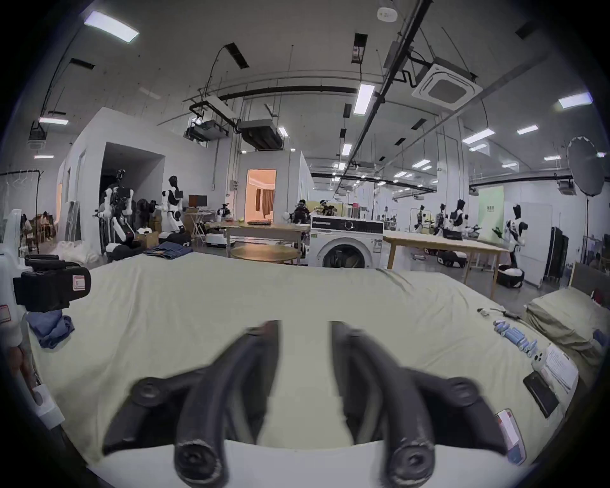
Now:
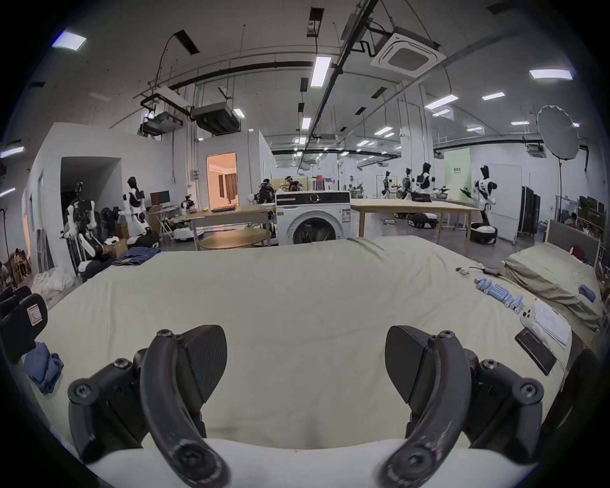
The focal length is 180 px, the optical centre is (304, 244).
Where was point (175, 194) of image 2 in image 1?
[213, 201]
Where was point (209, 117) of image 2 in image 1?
[254, 132]
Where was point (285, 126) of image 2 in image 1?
[326, 150]
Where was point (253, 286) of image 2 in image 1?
[280, 300]
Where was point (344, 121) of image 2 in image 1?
[384, 150]
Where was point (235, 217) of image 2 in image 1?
[268, 232]
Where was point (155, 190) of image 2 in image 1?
[194, 192]
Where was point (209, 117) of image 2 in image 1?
[254, 131]
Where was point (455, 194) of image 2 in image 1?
[486, 234]
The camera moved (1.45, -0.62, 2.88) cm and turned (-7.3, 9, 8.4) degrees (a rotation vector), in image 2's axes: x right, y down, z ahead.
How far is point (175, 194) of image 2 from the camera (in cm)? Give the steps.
Match in image 1: (213, 201)
Lens distortion: too large to triangulate
Depth by eye ≈ 481.8 cm
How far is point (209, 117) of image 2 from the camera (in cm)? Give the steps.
Match in image 1: (254, 131)
Lens distortion: too large to triangulate
Depth by eye ≈ 381.8 cm
